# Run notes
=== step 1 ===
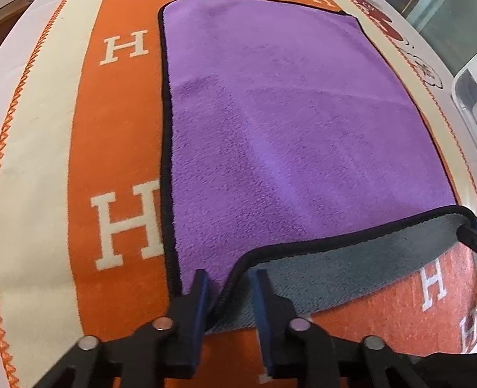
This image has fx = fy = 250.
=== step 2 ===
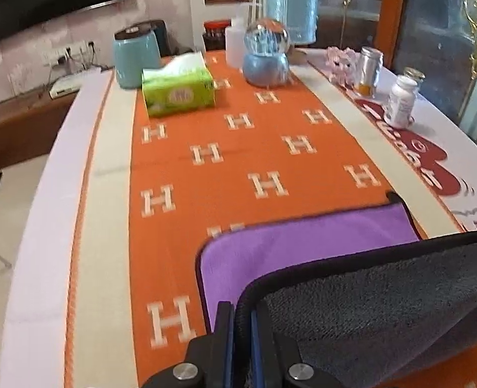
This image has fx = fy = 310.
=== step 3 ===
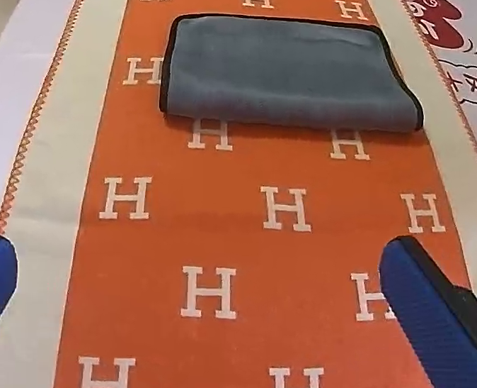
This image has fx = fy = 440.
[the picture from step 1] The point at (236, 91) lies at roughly 0.174m from the camera.
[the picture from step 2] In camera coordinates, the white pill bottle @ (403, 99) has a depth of 0.512m.
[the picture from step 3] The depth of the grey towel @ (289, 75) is 0.492m.
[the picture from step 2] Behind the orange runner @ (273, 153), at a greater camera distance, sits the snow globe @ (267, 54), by 0.139m.
